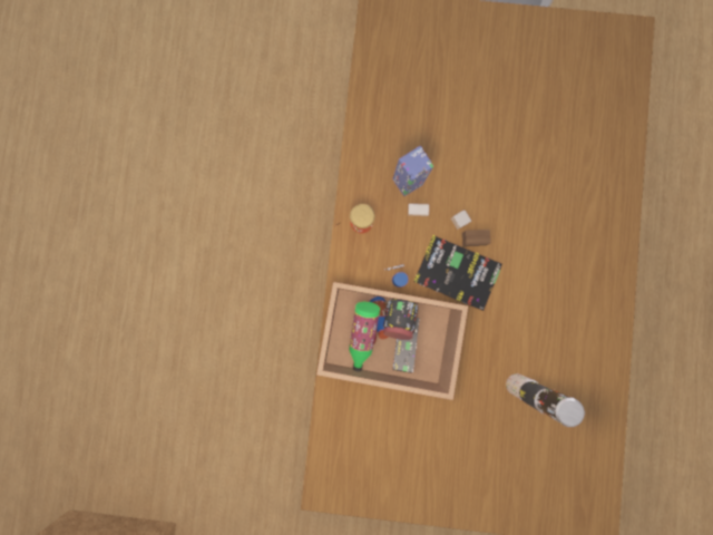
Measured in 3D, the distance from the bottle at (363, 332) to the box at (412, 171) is 0.47 meters.
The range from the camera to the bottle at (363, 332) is 1.29 meters.
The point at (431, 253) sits 1.47 meters from the camera.
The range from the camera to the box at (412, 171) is 1.28 meters.
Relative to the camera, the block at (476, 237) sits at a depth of 1.43 meters.
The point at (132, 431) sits 2.32 meters from the camera.
